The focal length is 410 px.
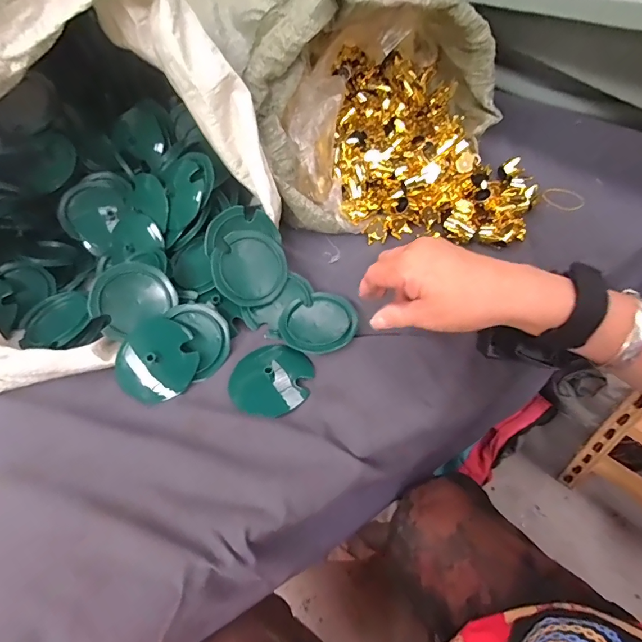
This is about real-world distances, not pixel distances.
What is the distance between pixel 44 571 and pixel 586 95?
859mm

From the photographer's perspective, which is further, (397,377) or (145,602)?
(397,377)

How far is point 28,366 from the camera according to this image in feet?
1.206

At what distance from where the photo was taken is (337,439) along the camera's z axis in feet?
1.085

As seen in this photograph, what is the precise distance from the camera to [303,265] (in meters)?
0.470

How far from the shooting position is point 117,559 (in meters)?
0.281

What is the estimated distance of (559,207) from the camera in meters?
0.504

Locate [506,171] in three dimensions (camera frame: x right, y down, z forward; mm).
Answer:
(245, -197, 536)

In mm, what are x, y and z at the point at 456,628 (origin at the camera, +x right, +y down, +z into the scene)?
(118, 267, 353)

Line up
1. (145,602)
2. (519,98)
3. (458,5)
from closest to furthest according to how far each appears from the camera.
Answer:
(145,602)
(458,5)
(519,98)

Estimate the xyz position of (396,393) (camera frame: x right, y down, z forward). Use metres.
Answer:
(0.065, 0.063, 0.351)

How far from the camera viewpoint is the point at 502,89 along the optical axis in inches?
29.00

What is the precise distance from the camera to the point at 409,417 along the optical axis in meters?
0.343

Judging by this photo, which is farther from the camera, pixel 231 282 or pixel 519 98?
pixel 519 98

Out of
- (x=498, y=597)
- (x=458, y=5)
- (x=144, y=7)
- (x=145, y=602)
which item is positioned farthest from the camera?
(x=458, y=5)

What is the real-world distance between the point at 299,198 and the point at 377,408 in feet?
0.858

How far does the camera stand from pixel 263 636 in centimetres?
33.2

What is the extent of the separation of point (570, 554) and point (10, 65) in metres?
0.948

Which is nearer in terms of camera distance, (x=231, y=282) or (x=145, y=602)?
(x=145, y=602)

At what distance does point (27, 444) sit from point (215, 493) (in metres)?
0.172

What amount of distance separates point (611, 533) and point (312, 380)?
672 millimetres

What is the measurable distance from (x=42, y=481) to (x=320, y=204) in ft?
1.266

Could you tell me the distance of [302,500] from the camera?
304 millimetres
